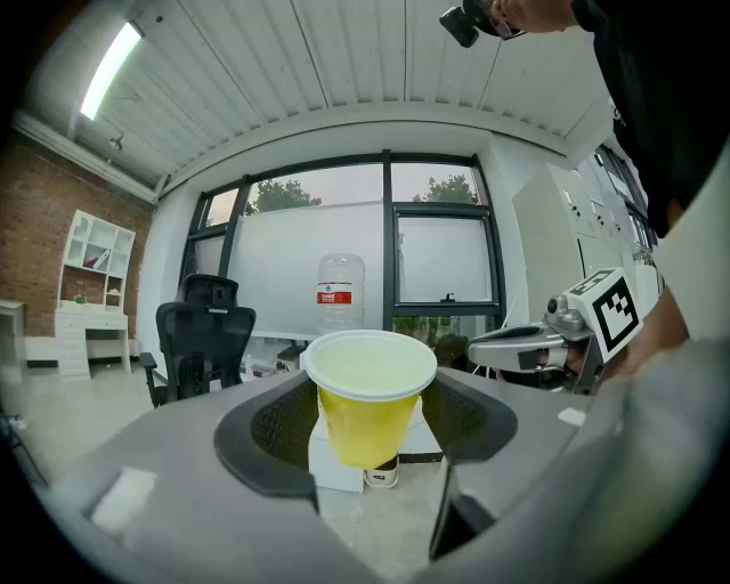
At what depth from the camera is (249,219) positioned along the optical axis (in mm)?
1545

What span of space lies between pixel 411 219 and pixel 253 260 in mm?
1488

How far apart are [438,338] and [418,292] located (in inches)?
15.17

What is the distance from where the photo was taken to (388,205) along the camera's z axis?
1.31m

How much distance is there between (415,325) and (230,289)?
1.20 metres

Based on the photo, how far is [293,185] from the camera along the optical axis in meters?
1.55

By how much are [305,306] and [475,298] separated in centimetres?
136.1

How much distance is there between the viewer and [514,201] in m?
0.91

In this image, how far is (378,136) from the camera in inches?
49.15

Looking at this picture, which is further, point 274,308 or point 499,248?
point 274,308

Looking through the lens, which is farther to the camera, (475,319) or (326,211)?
(326,211)

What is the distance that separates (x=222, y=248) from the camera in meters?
1.46

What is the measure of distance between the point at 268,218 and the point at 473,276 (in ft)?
6.38

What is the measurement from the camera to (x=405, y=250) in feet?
4.27

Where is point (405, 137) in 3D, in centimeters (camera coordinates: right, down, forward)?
(35.2, -138.9, 123.6)

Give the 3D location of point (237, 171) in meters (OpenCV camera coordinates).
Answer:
(-1.513, -1.400, 1.503)

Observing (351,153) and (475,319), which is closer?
(475,319)

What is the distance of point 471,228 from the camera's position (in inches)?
49.61

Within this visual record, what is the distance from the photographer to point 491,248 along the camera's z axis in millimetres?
1192

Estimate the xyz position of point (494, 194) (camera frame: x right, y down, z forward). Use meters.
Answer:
(1.075, -0.810, 1.142)

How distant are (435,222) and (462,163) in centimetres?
79.3
